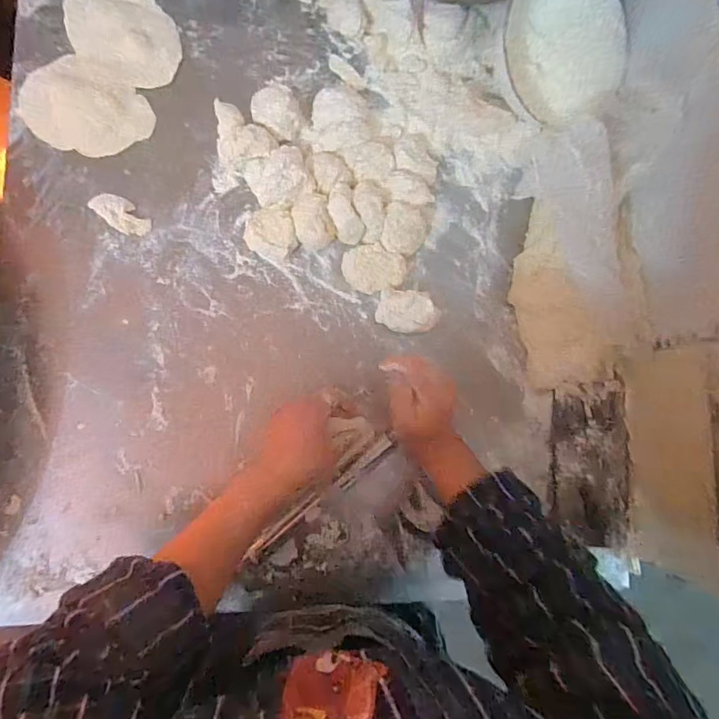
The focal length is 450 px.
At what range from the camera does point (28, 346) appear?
0.467 metres

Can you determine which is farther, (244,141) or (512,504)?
(244,141)

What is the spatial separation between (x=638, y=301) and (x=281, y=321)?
15.76 inches

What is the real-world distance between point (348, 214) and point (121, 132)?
278 millimetres

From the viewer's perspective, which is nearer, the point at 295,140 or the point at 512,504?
the point at 512,504

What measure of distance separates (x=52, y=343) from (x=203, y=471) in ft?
0.701

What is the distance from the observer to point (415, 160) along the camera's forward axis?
0.524 metres

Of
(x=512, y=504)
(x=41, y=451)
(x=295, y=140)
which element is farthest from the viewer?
(x=295, y=140)

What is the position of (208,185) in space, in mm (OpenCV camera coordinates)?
(-176, -204, 511)

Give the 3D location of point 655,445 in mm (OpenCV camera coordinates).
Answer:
(359, 103, 570)

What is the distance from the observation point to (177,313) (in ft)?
1.619

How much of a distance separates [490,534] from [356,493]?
0.532 feet

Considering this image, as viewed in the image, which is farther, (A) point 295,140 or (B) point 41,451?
(A) point 295,140

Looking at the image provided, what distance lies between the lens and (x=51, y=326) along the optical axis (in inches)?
18.56

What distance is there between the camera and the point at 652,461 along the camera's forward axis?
0.574 meters

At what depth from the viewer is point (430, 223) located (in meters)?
0.547

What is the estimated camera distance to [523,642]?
13.32 inches

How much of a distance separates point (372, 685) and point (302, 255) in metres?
0.404

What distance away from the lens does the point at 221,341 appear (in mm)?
498

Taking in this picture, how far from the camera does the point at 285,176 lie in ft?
1.584

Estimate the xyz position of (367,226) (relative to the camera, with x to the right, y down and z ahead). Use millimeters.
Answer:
(9, -151, 507)

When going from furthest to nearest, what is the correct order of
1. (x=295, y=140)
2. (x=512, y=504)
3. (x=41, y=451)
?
(x=295, y=140) > (x=41, y=451) > (x=512, y=504)

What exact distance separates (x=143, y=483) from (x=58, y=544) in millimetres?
99
